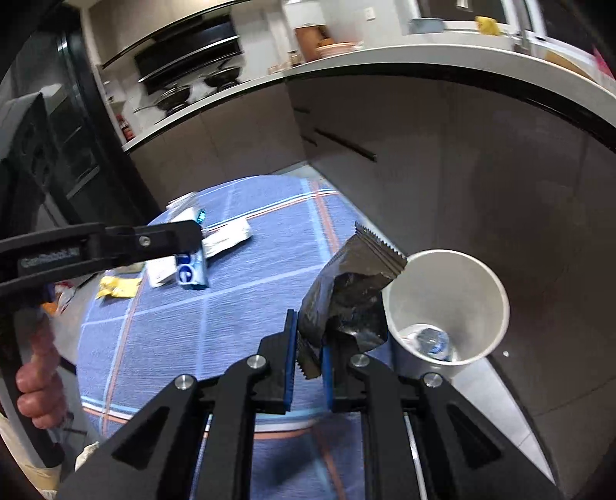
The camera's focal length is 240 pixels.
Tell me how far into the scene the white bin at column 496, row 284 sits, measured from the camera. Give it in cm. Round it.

28 cm.

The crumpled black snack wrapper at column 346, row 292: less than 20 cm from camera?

Yes.

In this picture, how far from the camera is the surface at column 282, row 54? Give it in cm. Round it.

151 cm.

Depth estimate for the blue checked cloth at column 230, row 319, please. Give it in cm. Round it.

24 cm.

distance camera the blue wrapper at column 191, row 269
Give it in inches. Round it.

5 in.

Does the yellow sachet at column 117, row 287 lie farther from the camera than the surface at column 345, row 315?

Yes.

